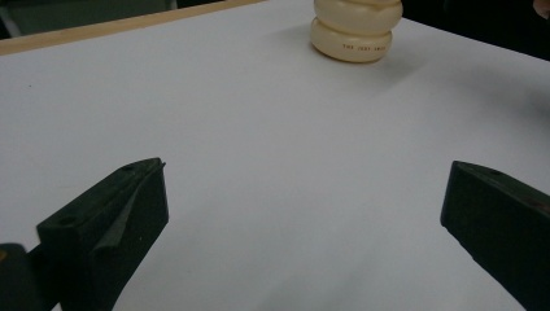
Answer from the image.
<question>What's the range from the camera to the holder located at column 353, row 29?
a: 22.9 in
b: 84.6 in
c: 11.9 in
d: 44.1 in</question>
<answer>c</answer>
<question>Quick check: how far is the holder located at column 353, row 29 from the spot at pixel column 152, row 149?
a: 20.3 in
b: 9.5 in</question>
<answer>b</answer>
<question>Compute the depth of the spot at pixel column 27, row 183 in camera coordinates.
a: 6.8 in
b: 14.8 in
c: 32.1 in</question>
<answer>a</answer>
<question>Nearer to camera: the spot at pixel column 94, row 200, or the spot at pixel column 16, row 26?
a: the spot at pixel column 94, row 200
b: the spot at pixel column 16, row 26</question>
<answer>a</answer>
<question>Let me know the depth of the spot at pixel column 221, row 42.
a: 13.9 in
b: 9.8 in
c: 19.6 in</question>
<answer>a</answer>
